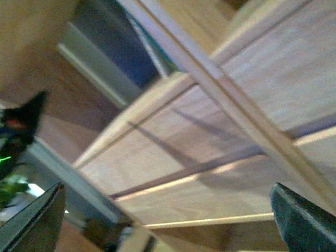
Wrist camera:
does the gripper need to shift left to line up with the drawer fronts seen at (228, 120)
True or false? False
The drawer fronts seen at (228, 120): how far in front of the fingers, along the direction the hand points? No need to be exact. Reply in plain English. For the fingertips to be even with the drawer fronts seen at (228, 120), the arm must advance 28cm.
